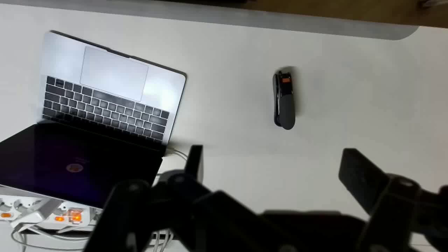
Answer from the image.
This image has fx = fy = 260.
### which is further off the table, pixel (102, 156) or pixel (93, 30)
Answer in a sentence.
Pixel (102, 156) is higher.

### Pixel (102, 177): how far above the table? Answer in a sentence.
Its height is 13.6 cm.

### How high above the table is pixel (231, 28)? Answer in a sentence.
It's 0.0 cm up.

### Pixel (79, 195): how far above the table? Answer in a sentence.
Its height is 19.5 cm.

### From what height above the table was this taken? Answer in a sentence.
The camera is at 59.5 cm.

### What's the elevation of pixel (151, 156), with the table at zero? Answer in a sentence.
Its height is 1.7 cm.

